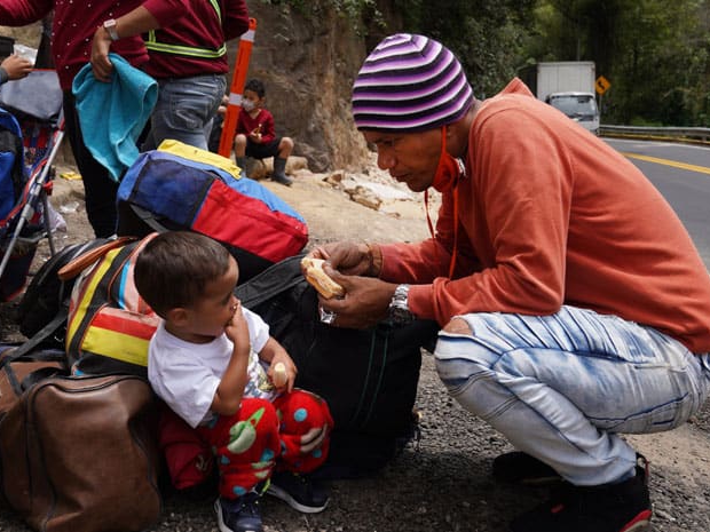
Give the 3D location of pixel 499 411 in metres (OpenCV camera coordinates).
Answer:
(0.40, 0.40, 2.27)

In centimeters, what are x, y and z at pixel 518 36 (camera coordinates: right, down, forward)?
(377, -532, 1888)

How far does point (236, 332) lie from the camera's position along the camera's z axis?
7.95ft

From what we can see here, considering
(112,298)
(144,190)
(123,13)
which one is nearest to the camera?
(112,298)

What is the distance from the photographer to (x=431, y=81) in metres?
2.32

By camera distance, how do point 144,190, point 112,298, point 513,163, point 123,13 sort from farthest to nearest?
point 123,13, point 144,190, point 112,298, point 513,163

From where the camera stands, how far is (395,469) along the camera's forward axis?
2.88 m

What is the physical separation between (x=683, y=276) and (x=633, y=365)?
314mm

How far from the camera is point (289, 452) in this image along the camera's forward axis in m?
2.54

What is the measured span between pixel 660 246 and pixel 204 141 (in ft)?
8.34

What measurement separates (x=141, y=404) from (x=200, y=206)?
3.37 feet

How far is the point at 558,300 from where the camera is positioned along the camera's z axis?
225cm

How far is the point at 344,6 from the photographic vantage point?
1166 centimetres

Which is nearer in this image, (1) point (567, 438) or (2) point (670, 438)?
(1) point (567, 438)

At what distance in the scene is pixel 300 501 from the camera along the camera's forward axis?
2585 millimetres

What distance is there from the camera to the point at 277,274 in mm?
2870

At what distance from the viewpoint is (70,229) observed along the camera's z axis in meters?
6.32

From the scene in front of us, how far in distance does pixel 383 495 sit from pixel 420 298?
28.2 inches

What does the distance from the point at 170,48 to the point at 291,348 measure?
1883mm

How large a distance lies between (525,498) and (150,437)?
1249 millimetres

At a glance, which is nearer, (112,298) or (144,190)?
(112,298)

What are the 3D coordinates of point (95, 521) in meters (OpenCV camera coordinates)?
(-0.73, 0.72, 2.26)
